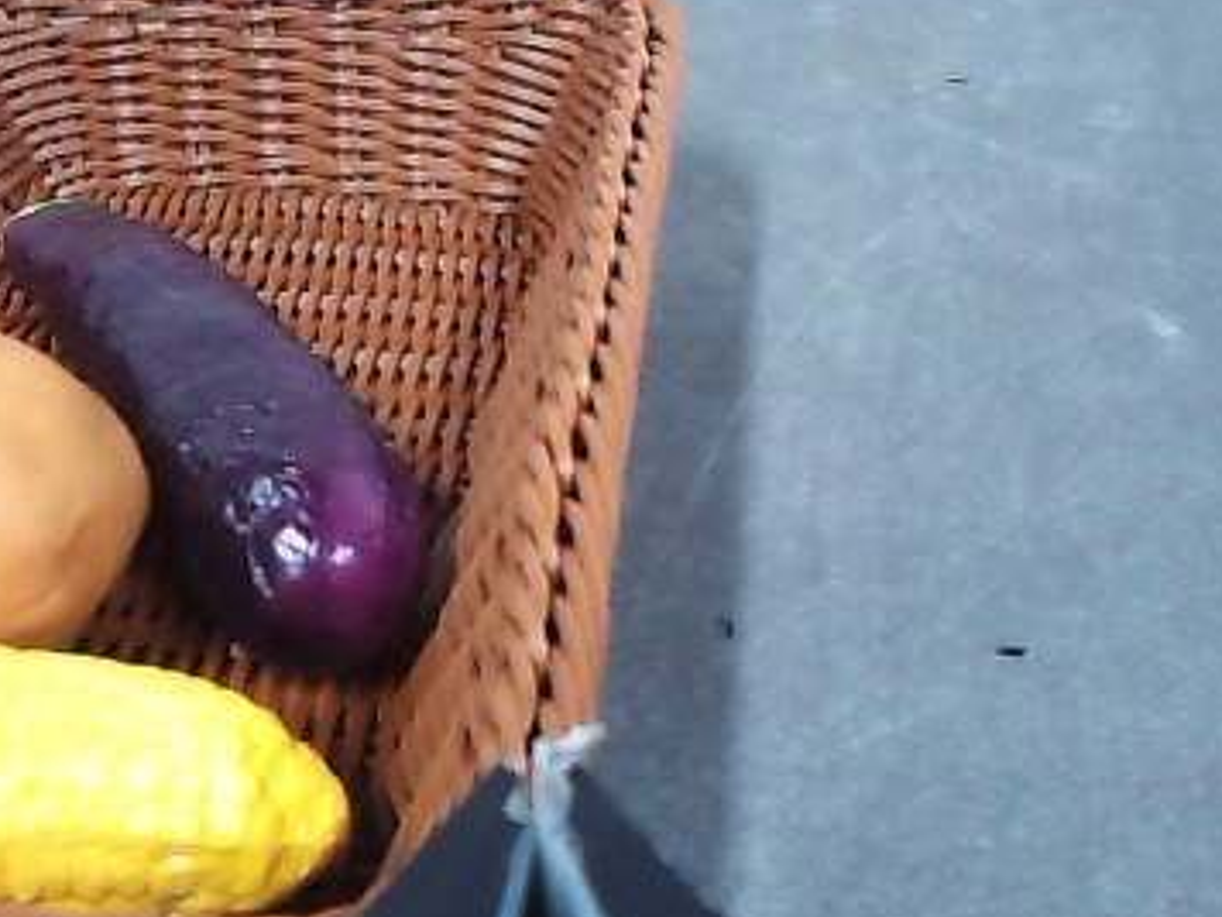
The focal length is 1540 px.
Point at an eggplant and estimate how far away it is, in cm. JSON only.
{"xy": [290, 503], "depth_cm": 24.5}
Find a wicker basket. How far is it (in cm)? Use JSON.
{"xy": [417, 142], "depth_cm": 38.3}
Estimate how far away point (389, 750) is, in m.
0.258
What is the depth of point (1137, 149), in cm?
43.2
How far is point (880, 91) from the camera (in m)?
0.459
